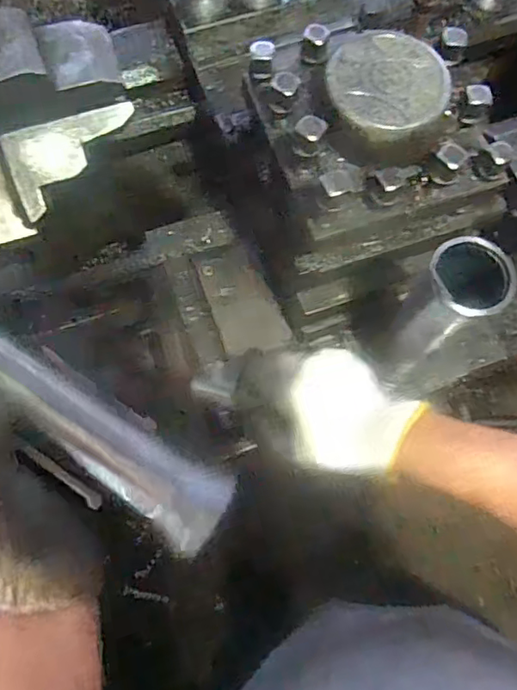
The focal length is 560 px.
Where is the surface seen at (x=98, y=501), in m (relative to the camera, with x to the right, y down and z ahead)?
(-0.098, 0.095, 0.352)

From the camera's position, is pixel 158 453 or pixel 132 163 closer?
pixel 158 453

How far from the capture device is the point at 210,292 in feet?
1.79

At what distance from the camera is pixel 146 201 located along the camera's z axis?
69.5 centimetres

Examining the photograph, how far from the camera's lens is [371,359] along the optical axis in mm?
521

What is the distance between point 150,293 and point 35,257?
21.4 cm

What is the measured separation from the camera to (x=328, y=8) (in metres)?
0.76

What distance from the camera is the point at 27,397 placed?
34.0 cm

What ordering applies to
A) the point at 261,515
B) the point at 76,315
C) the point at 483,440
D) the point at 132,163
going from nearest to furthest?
the point at 483,440 < the point at 76,315 < the point at 132,163 < the point at 261,515

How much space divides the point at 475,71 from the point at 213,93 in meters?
0.41

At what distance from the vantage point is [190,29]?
0.57 metres

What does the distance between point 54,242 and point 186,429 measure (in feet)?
1.05

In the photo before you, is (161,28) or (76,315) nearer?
(76,315)

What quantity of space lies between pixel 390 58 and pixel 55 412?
0.31 meters

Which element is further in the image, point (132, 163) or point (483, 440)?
point (132, 163)

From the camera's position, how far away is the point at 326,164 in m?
0.39

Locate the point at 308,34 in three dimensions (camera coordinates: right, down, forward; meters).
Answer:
(0.036, -0.224, 0.391)

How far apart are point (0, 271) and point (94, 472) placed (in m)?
0.41

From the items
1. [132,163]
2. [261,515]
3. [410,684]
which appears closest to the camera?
[410,684]

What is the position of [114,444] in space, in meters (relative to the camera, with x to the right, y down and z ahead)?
(-0.089, 0.061, 0.351)

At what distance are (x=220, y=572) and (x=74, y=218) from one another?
818 mm

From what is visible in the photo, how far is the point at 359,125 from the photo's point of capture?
0.35 metres

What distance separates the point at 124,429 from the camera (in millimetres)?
354
